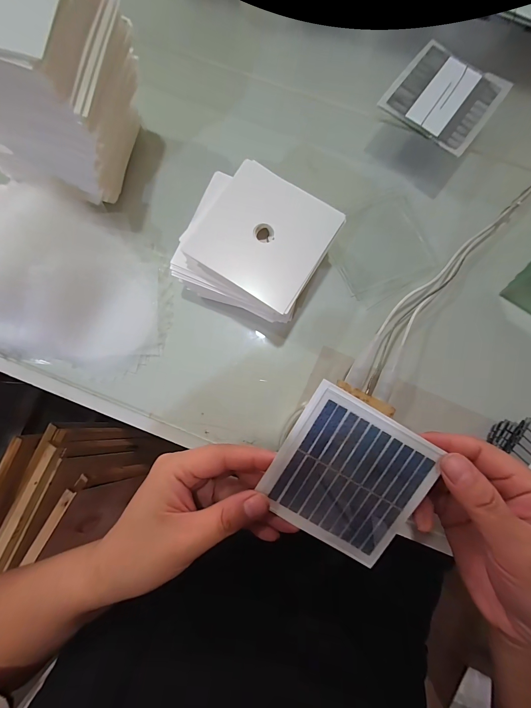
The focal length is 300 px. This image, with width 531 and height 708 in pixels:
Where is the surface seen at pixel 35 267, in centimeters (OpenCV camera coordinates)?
(-19.7, -7.4, 25.7)

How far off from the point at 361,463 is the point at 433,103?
0.329m

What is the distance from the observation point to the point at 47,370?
0.975 feet

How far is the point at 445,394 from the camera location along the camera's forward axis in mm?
303

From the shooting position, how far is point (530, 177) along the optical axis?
0.315m

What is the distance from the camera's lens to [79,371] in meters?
0.292

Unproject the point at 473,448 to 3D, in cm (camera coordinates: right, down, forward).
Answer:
(13.1, 6.0, 19.0)

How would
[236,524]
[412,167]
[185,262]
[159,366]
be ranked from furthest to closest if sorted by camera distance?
[412,167] → [159,366] → [185,262] → [236,524]

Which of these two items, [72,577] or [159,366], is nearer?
[72,577]

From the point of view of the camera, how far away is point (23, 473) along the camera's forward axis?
0.565m

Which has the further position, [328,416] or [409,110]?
[409,110]

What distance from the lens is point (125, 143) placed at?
11.45 inches

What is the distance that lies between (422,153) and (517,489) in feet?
1.106

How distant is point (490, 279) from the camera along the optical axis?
308mm

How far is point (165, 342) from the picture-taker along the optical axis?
0.300 m

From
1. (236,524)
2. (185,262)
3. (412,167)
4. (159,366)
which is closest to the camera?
(236,524)

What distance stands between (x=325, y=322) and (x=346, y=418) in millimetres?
133

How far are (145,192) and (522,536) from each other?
0.409 m

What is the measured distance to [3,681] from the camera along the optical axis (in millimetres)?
225

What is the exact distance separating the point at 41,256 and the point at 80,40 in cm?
15.3

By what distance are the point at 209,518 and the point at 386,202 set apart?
13.30 inches

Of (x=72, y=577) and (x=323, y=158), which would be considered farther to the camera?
(x=323, y=158)

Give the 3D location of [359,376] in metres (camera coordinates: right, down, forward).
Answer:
(0.079, 0.019, 0.253)
